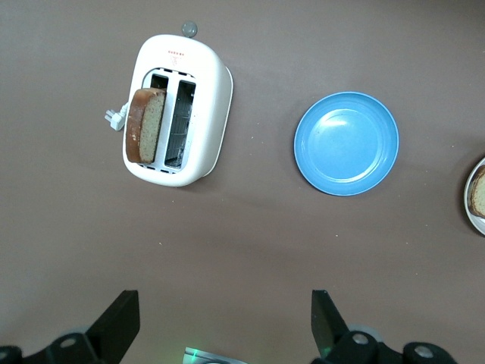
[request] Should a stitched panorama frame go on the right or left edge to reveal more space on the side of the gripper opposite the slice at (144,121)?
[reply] Right
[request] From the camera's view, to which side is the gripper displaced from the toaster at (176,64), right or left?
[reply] Right
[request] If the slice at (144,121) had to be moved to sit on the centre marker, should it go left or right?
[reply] Right
